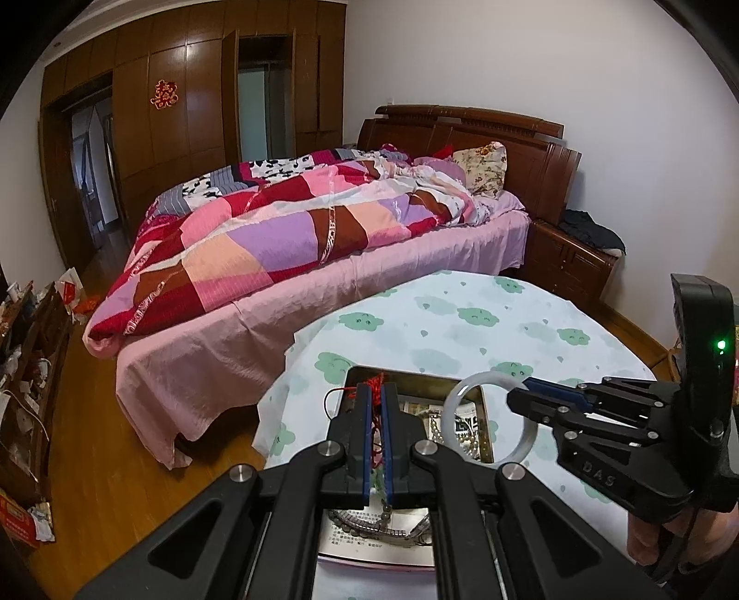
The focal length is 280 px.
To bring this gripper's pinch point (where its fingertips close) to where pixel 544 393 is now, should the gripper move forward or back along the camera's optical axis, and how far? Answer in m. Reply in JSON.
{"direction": "forward", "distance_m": 0.036}

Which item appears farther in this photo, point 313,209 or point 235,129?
point 235,129

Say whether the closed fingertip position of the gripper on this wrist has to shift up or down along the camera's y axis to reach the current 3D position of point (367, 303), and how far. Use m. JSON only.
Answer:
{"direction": "up", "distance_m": 0.059}

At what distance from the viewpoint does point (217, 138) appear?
7.167 feet

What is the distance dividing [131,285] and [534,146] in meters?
2.02

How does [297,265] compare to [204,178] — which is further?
[204,178]

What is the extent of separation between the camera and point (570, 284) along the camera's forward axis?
1.26 metres

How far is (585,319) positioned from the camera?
437 millimetres

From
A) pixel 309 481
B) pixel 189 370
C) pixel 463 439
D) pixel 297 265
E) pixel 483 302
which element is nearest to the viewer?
pixel 309 481

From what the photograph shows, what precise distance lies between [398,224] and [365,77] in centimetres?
262.9

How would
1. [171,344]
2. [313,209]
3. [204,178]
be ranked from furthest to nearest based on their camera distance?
[204,178] → [313,209] → [171,344]

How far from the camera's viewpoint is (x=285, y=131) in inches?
103.49

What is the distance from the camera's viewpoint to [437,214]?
1131 mm

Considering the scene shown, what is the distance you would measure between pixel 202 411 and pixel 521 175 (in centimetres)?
191.3

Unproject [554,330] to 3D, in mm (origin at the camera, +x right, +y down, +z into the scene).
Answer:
(312, 22, 417)

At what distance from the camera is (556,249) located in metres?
1.27

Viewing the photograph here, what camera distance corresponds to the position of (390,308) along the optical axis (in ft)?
1.49

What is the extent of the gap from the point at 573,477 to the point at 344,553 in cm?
26.0

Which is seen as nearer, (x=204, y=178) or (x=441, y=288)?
(x=441, y=288)

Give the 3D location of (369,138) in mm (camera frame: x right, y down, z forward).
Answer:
(-25, -1725, 2333)

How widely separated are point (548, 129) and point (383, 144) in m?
1.47

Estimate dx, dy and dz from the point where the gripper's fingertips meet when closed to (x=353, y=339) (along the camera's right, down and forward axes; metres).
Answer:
(-0.026, -0.006, 0.264)

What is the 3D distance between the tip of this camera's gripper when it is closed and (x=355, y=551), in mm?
166

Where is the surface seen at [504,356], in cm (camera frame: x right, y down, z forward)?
(19.2, 5.5, 38.0)

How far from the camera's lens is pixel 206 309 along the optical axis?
651mm

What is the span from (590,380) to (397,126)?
248.1 centimetres

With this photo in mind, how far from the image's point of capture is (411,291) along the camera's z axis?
0.49 m
